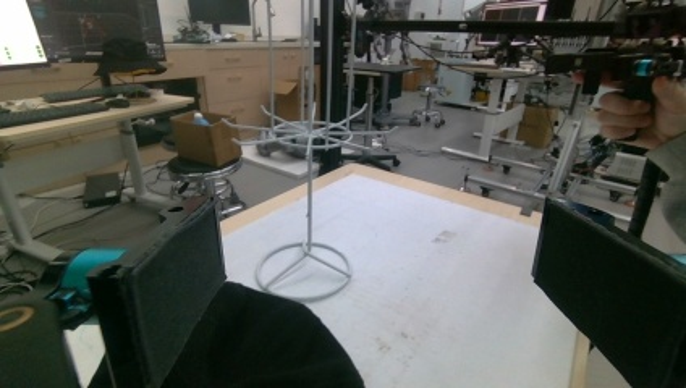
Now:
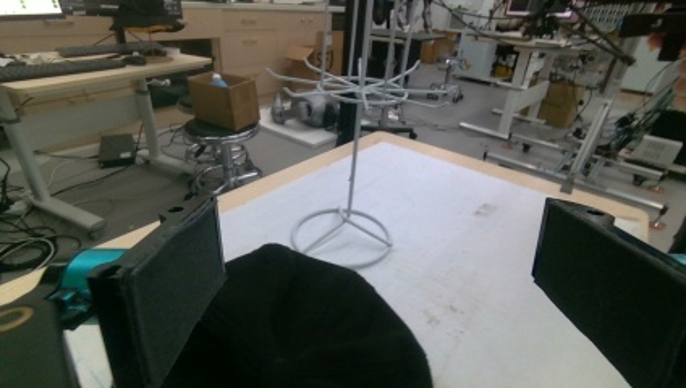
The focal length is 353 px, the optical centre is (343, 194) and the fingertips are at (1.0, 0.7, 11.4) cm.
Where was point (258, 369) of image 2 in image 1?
out of view
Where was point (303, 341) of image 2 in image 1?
[240, 373]
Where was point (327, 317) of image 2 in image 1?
[268, 350]
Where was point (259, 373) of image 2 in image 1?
out of view
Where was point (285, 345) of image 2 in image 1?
[221, 377]
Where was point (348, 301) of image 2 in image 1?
[291, 333]
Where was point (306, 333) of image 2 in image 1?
[245, 366]
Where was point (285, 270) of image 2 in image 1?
[232, 308]
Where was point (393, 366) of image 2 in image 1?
out of view
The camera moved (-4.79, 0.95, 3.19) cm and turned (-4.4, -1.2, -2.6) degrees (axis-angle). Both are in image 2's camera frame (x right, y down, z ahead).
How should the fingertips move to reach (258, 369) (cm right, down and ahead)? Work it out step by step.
In image 1: out of view, so can't triangulate
Depth ≈ 19.6 cm
Right of the camera = (x - centre x) · depth / focal length = (258 - 343) · 19.6 / 353 = -4.7 cm
Down from the camera = (y - centre y) · depth / focal length = (369 - 194) · 19.6 / 353 = 9.7 cm
From the fingertips = (right, down, depth) - fingertips = (-4.7, 9.7, 19.6) - (1.0, 0.7, 11.4) = (-5.7, 9.0, 8.2) cm
Between the fingers? no
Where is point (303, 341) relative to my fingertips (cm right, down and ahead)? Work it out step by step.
In image 1: (240, 373)
Lens distortion: small
With the camera's turn undone = (240, 373) rotated by (4.4, 1.2, 2.6) degrees = (244, 335)
Shift in x = 244 - 303 = -59 px
Pixels from centre = 244 - 343 = -99 px
Depth = (focal length · move right - pixels from centre · move ahead) / shift = (353 · (-4.79) - (-99) · 3.19) / (-59) = (-1690.87 - (-315.81)) / (-59) = -1375.06 / (-59) = 23.3 cm
Right of the camera = (x - centre x) · depth / focal length = (303 - 343) · 23.3 / 353 = -2.6 cm
Down from the camera = (y - centre y) · depth / focal length = (341 - 194) · 23.3 / 353 = 9.7 cm
From the fingertips = (right, down, depth) - fingertips = (-2.6, 9.7, 23.3) - (1.0, 0.7, 11.4) = (-3.6, 9.0, 11.9) cm
Between the fingers? no
